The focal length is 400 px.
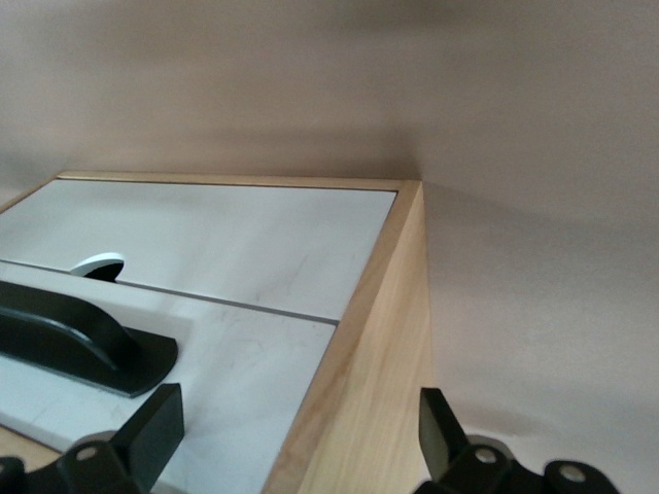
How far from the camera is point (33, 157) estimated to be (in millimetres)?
365

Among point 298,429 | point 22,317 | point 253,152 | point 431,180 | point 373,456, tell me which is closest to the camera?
point 298,429

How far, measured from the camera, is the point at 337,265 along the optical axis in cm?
19.8

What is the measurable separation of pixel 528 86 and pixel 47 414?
0.26 metres

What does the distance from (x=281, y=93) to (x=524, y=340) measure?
24.3 cm

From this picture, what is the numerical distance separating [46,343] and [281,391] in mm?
114

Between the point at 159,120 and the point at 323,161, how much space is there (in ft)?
0.41

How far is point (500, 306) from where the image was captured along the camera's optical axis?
0.919ft

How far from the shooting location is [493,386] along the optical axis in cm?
34.7

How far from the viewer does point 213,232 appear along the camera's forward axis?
24.1 cm

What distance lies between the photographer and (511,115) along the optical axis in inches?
7.66

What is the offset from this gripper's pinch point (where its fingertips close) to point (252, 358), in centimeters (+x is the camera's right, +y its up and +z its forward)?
(-2.2, 1.4, 0.3)

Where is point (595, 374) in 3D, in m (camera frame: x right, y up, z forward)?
(0.195, -0.093, 0.292)

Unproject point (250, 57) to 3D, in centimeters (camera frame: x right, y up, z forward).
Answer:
(-4.6, 10.8, 22.2)

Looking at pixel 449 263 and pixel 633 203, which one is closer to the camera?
pixel 633 203

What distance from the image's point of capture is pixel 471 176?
0.22 meters

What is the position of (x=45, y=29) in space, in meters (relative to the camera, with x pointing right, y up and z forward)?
(-0.189, 0.145, 0.261)

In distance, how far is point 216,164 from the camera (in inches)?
11.33

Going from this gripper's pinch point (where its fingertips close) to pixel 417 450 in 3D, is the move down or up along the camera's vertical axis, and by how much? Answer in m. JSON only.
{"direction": "down", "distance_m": 0.099}

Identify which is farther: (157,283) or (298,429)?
(157,283)

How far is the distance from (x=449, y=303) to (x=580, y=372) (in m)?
0.11

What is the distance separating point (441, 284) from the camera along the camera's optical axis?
28.7cm

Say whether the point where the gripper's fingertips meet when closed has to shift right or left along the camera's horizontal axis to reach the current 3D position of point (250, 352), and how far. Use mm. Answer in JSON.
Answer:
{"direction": "left", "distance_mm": 24}

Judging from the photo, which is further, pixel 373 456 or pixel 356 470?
pixel 373 456

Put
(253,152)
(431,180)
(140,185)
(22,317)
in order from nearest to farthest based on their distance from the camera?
(22,317) → (431,180) → (253,152) → (140,185)

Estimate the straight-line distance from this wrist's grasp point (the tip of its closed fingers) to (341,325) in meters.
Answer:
0.03

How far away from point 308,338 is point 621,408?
0.934ft
